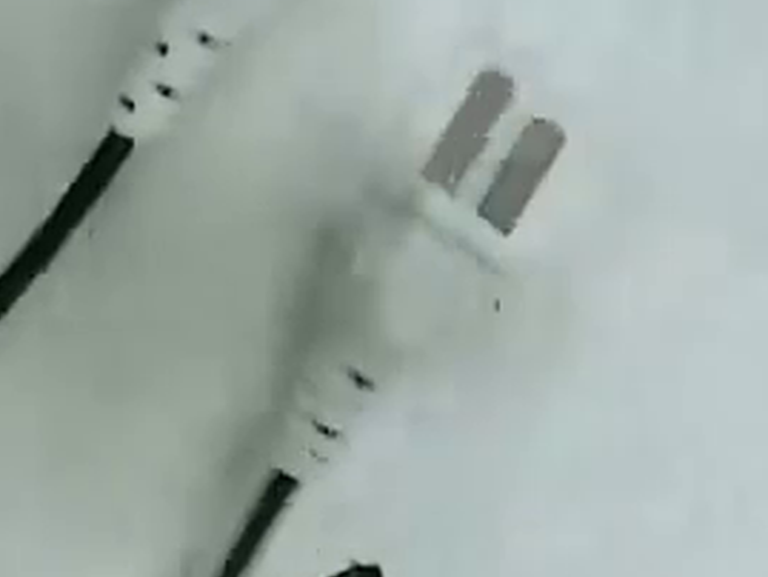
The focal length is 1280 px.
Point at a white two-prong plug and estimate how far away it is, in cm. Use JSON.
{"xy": [432, 258], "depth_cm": 17.0}
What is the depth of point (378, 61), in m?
0.165
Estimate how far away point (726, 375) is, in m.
0.173
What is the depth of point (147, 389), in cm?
17.2
